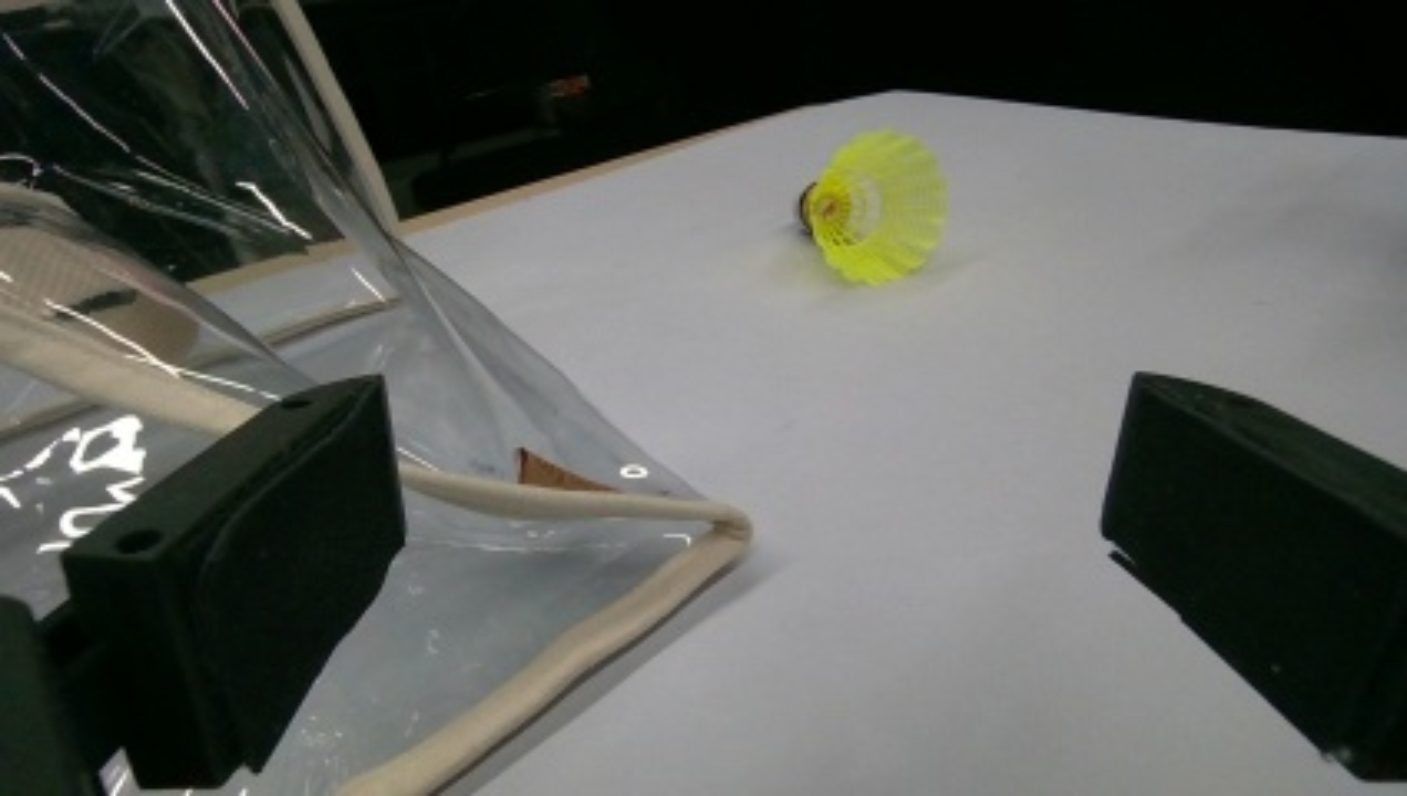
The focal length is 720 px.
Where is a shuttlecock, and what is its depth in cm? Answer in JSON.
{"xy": [874, 207], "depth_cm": 32.6}
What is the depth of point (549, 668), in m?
0.150
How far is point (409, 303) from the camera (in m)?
0.329
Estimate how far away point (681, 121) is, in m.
1.443
